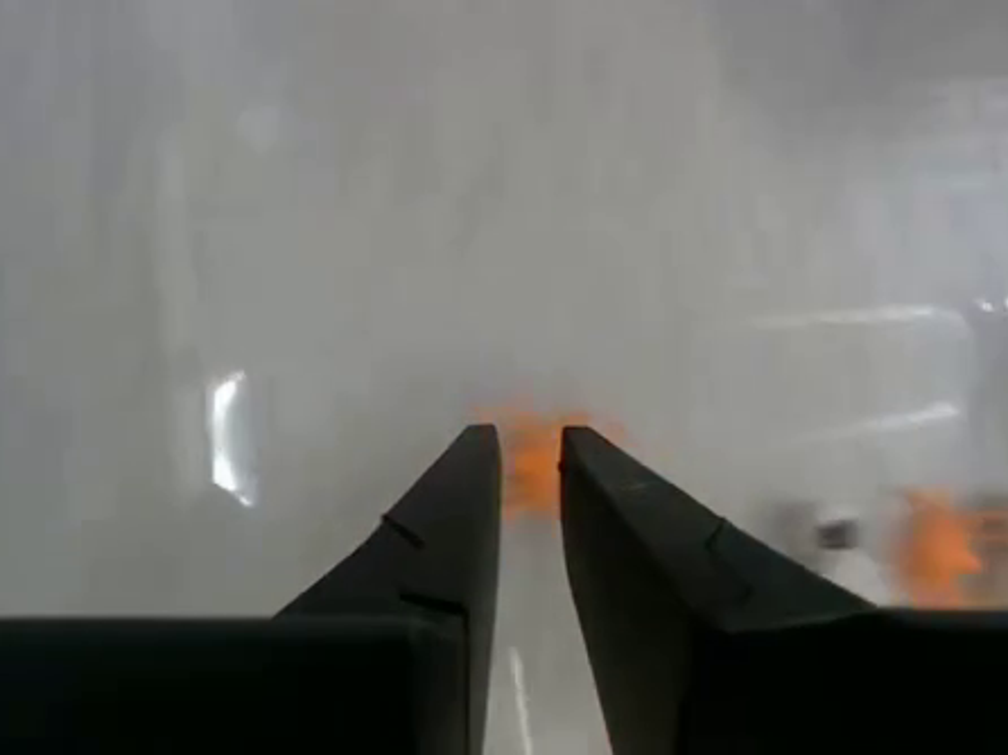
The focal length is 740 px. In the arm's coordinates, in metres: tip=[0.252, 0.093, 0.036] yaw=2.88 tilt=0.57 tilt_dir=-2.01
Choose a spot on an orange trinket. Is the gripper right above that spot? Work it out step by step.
Orange trinket: at (532, 478)
Going straight down, the gripper lands at: (502, 477)
Offset right in the picture ≈ 0.006 m
Offset up in the picture ≈ 0.000 m
Picture right, in the arm's axes = (cos(yaw), sin(yaw)) = (cos(2.88), sin(2.88)) = (-0.966, 0.259)
Picture up, in the arm's axes = (-sin(yaw), cos(yaw)) = (-0.259, -0.966)
Move = offset right × picture right + offset up × picture up = 0.006 × (-0.966, 0.259) + 0.000 × (-0.259, -0.966) = (-0.006, 0.002) m
Target = tip + move = (0.252, 0.093) + (-0.006, 0.002) = (0.246, 0.095) m
Length of the move = √((-0.006)² + 0.002²) = 0.006 m
Lined up (within 0.02 m)? 0.006 < 0.02, so yes
